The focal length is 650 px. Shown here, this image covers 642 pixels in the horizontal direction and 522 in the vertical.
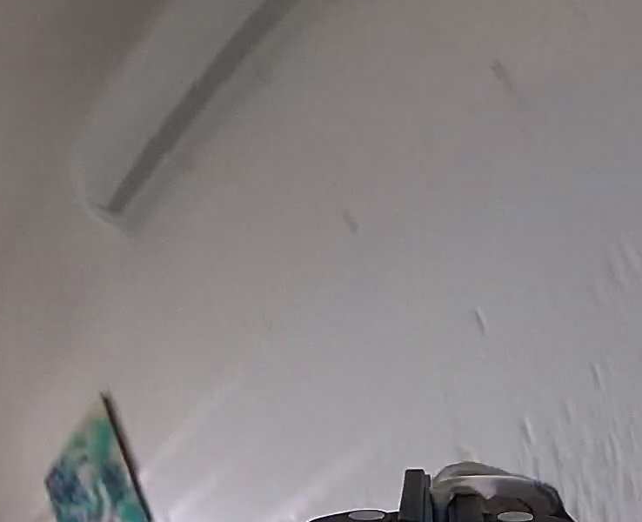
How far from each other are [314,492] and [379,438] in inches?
7.45

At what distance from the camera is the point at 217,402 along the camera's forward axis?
135.6 cm

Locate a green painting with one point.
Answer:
[99, 488]

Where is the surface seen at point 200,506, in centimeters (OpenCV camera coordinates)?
(-28.4, 53.2, 137.1)

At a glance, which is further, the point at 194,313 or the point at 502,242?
the point at 194,313

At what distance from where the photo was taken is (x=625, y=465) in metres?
0.818

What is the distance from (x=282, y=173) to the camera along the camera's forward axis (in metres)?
1.316

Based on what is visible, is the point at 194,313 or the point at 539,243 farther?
the point at 194,313

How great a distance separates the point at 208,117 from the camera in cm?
150.7

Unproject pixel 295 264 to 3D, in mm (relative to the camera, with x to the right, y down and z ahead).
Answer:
(-49, 5, 1259)

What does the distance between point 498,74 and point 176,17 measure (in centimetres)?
79.7

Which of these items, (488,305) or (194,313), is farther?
(194,313)

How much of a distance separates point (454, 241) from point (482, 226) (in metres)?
0.054

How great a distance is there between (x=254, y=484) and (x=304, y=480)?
0.453ft

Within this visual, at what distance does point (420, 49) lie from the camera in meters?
1.149

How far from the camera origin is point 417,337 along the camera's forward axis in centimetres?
106.3

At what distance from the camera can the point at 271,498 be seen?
4.051ft

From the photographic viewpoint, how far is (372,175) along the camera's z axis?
1.171 metres
